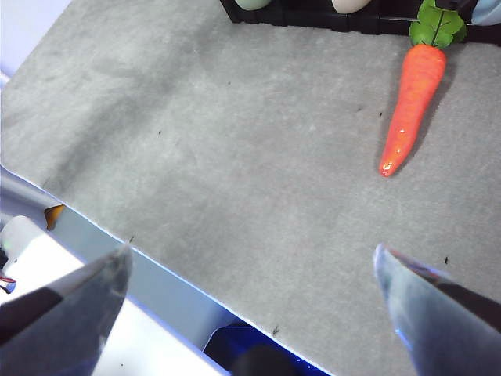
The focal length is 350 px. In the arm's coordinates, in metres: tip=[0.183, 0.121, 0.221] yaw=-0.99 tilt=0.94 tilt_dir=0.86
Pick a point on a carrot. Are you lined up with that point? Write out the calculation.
Carrot: pixel (423, 66)
Going straight down, the gripper lands at: (339, 333)
Gap right in the picture ~ 0.113 m
Gap up in the picture ~ 0.232 m
Picture right, in the arm's axes = (cos(yaw), sin(yaw)) = (cos(-0.99), sin(-0.99)) = (0.549, -0.836)
Picture up, in the arm's axes = (-sin(yaw), cos(yaw)) = (0.836, 0.549)
Move = gap right * picture right + gap up * picture up = 0.113 * (0.549, -0.836) + 0.232 * (0.836, 0.549) = (0.256, 0.033) m
New position = tip + move = (0.183, 0.121) + (0.256, 0.033) = (0.439, 0.154) m
Length of the move = sqrt(0.256**2 + 0.033**2) = 0.258 m
Lined up (within 0.02 m)? 0.258 >= 0.02, so no
